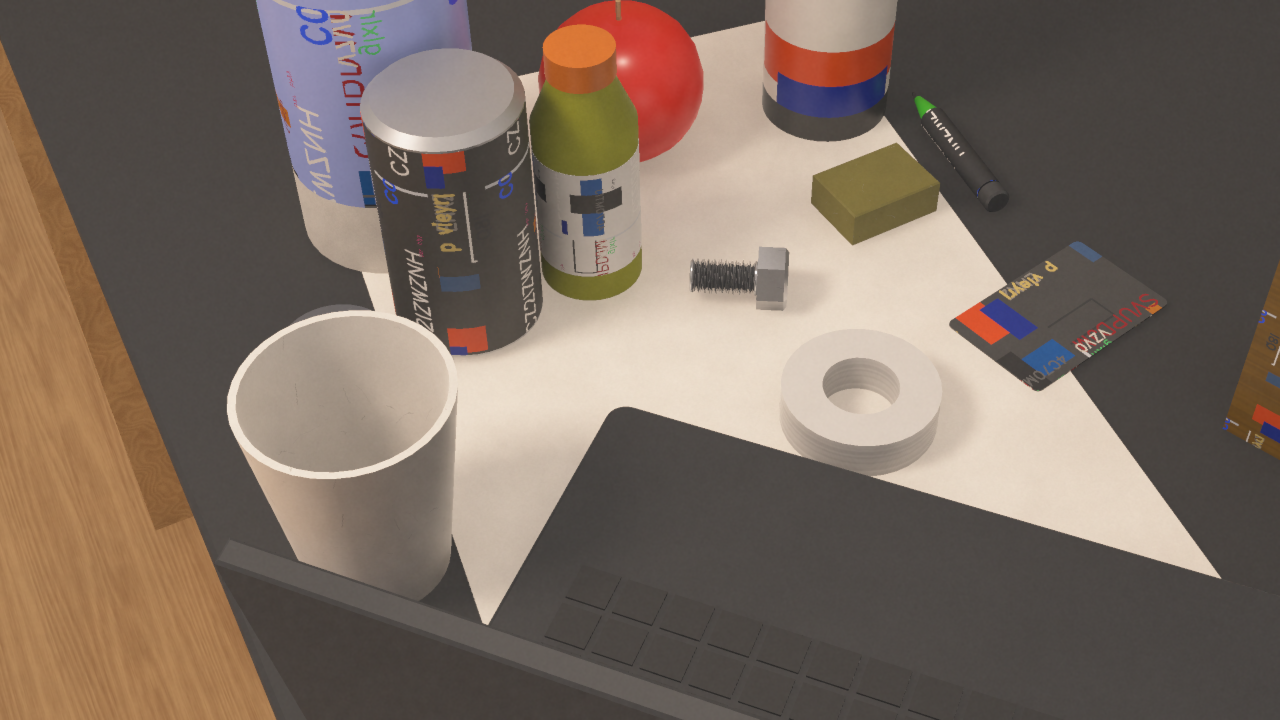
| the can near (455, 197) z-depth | 675 mm |
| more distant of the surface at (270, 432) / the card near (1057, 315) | the card near (1057, 315) |
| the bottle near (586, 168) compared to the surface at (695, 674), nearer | the surface at (695, 674) |
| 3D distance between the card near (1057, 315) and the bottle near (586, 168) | 220 mm |
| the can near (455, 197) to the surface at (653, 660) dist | 199 mm |
